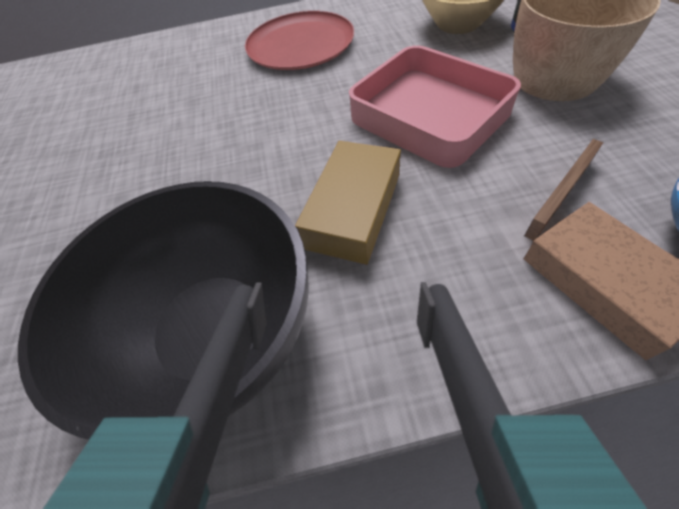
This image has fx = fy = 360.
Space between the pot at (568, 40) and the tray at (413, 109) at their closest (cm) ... 2 cm
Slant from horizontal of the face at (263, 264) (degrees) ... 42 degrees
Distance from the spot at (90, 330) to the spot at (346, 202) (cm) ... 19 cm
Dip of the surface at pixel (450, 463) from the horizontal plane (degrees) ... 0 degrees
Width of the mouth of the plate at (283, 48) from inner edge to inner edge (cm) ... 14 cm
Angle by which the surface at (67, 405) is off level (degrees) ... 84 degrees
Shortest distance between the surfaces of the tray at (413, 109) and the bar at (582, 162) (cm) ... 8 cm
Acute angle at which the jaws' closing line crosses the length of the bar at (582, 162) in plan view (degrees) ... 48 degrees
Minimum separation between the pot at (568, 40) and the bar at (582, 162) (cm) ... 7 cm
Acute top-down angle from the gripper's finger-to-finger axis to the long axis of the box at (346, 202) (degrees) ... 70 degrees
